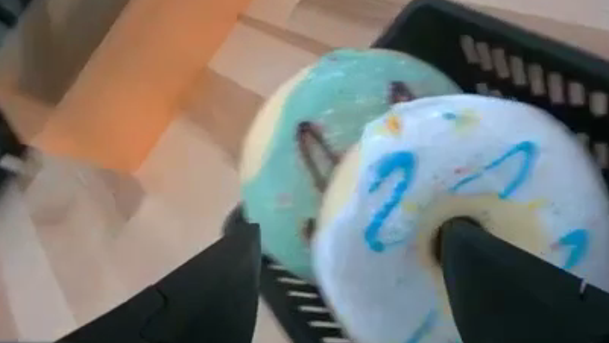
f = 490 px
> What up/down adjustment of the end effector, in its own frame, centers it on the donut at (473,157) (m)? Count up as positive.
0.014
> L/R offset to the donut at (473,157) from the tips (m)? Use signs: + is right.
0.029
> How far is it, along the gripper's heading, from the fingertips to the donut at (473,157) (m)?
0.016
